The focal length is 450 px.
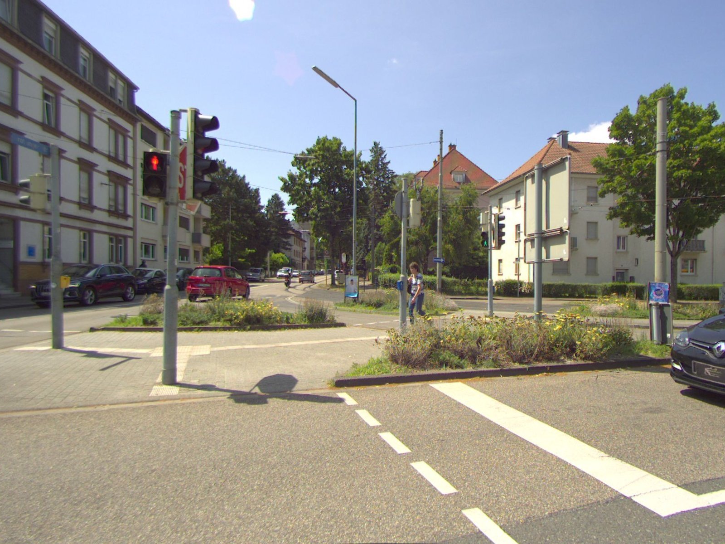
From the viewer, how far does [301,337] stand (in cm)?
905

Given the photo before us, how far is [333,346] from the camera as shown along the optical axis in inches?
323

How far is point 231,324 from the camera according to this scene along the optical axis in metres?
10.5

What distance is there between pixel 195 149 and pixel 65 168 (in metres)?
23.8

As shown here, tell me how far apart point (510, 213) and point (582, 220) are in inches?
241

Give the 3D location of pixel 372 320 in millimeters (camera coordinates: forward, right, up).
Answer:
(12144, 292, -1272)

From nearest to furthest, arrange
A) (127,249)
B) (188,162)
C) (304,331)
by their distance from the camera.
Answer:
(188,162), (304,331), (127,249)

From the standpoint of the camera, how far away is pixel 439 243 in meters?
33.8

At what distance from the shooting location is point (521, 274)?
124ft

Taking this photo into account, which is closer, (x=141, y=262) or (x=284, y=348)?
(x=284, y=348)

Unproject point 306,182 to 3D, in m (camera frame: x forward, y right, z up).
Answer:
(42.11, -5.19, 8.00)

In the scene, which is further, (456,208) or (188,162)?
(456,208)

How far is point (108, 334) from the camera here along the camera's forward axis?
357 inches

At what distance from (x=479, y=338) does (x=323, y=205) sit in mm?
31807

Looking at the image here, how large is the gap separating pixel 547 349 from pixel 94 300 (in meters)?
17.3

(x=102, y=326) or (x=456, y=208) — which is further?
(x=456, y=208)

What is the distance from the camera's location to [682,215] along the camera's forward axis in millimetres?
24723

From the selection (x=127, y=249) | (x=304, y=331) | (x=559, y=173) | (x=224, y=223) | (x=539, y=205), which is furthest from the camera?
(x=224, y=223)

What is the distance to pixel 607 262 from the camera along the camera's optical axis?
36900 millimetres

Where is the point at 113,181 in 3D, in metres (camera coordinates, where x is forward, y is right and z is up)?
(30.11, -16.06, 5.66)

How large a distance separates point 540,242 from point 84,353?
7.97 meters

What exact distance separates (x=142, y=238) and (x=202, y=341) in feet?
95.6

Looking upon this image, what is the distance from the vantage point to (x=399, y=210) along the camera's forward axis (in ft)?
32.9
